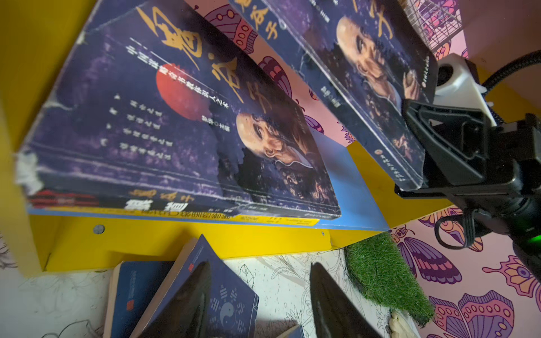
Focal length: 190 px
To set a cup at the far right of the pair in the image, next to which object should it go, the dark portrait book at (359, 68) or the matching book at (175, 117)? the dark portrait book
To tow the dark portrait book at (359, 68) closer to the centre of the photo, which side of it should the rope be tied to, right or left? left
